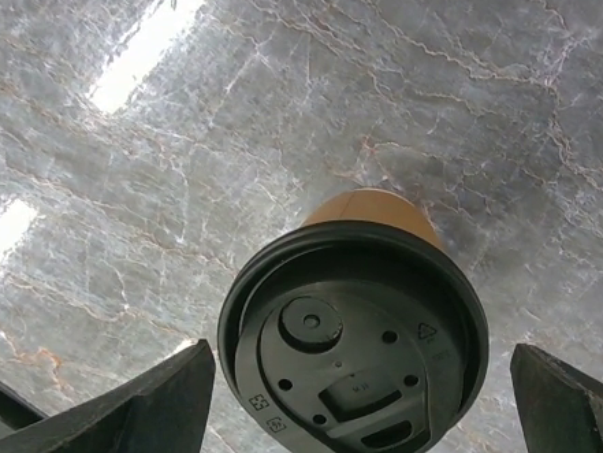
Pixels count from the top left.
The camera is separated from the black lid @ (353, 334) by 16 cm.
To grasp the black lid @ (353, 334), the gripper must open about 8 cm.
